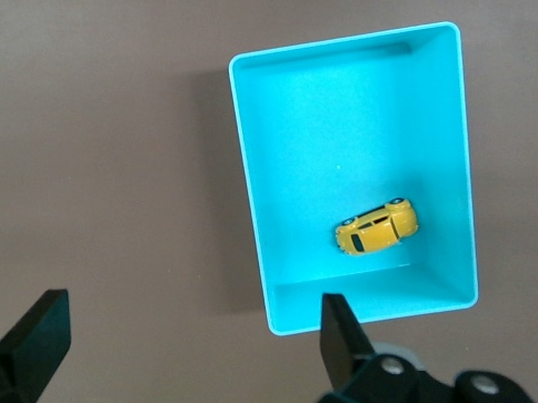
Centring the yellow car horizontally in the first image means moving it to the left.
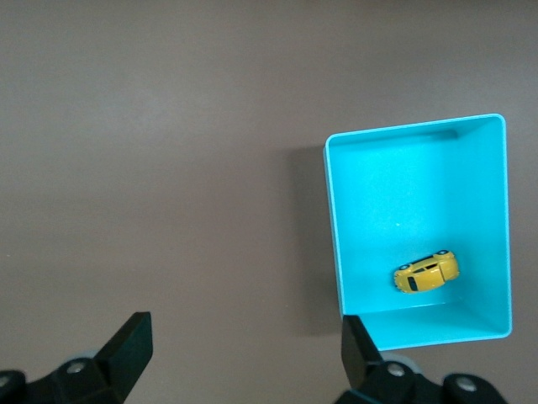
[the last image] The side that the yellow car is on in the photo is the right.
